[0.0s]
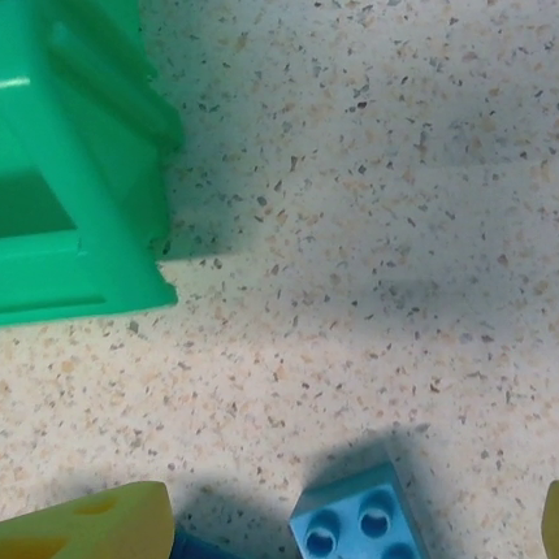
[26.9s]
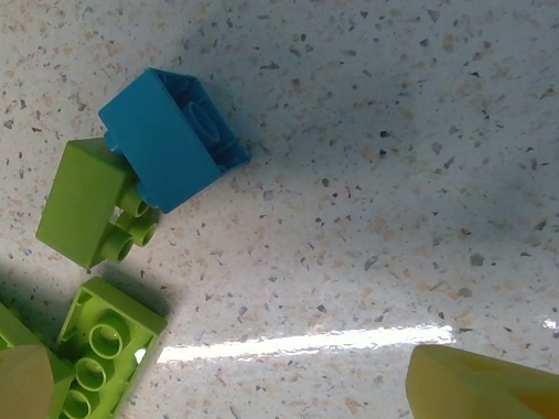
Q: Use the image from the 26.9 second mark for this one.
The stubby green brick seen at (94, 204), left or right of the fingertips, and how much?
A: 36 mm to the left
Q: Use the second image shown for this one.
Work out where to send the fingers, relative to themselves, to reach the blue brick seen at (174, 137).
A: 13 mm to the left, 41 mm up, 34 mm forward
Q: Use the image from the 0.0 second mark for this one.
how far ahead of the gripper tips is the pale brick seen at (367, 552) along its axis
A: About 29 mm
